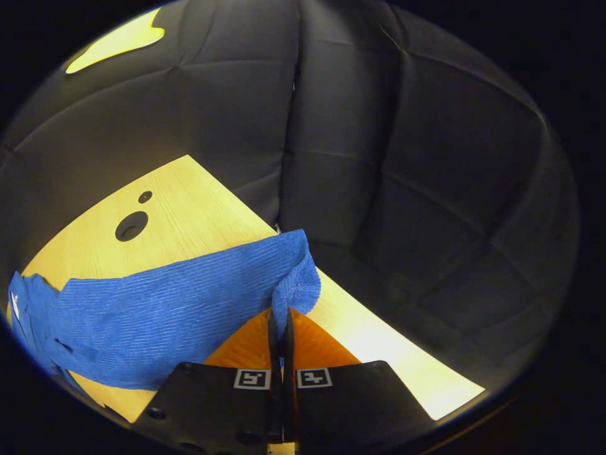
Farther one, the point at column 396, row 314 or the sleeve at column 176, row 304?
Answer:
The point at column 396, row 314
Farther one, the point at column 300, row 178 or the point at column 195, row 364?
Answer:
The point at column 300, row 178
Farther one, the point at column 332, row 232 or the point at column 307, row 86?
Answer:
The point at column 332, row 232
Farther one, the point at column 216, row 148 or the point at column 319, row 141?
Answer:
The point at column 319, row 141
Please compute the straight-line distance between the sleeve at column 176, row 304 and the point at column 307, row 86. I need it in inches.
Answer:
21.6 inches
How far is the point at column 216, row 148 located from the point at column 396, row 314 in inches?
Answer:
27.8 inches
